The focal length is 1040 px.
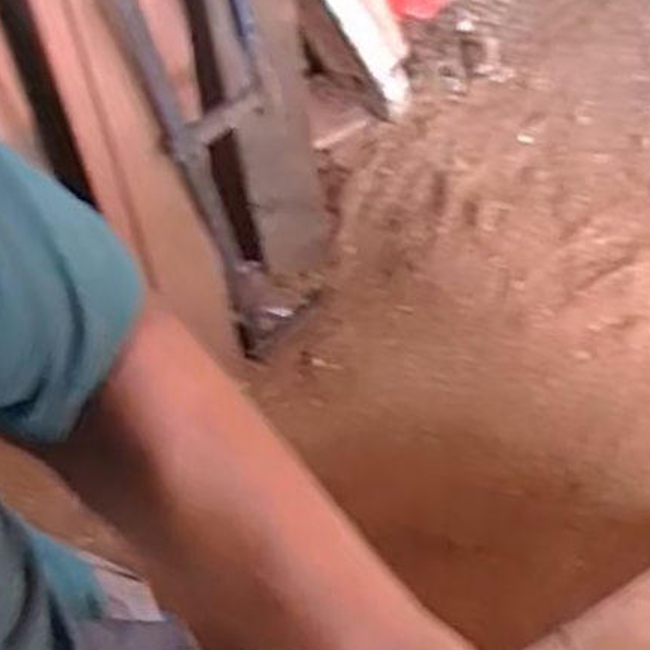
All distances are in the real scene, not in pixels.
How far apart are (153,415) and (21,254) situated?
0.087m

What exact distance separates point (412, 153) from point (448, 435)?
0.518 metres

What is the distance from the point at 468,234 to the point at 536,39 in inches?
19.69

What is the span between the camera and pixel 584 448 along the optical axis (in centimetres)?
162.5

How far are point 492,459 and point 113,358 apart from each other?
1263 mm

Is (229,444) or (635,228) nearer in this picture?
(229,444)

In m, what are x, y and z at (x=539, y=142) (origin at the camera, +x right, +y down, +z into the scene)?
(0.387, -0.327, 1.905)

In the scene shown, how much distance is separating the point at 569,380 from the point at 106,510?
1321mm

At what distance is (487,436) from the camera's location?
1633 mm

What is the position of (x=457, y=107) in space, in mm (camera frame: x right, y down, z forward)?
(245, -398, 1952)

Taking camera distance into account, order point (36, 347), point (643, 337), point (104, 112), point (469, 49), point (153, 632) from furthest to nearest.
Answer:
point (469, 49) > point (643, 337) > point (104, 112) > point (153, 632) > point (36, 347)

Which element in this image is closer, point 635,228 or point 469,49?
point 635,228

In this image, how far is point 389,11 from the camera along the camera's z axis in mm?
1917

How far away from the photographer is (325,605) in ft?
1.190

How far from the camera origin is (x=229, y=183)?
1499 millimetres

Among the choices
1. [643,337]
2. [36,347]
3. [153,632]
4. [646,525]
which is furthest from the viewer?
[643,337]

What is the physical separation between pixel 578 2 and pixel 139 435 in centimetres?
190.0

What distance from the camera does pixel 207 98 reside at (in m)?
1.443

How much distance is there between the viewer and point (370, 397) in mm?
1677

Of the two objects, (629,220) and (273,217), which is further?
(629,220)

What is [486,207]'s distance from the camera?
1829mm

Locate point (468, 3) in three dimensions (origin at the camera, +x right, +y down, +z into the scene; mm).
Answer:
(278, -620, 2069)

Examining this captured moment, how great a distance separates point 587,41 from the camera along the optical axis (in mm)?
2072
